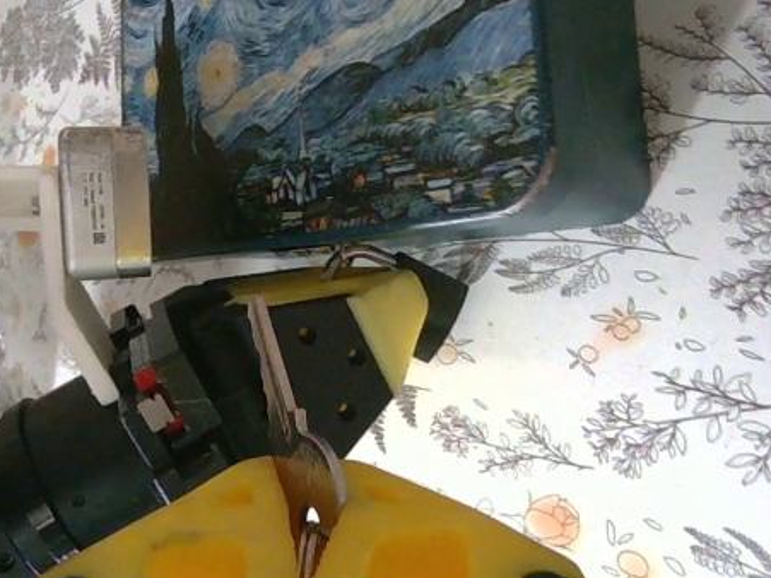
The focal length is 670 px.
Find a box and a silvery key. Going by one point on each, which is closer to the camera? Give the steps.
Box: at (361, 58), depth ≈ 18.2 cm
Silvery key: at (279, 383), depth ≈ 9.2 cm
Depths: 9.2 < 18.2
Answer: silvery key
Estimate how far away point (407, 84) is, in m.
0.17
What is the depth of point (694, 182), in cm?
19.3
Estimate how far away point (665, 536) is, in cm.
19.6
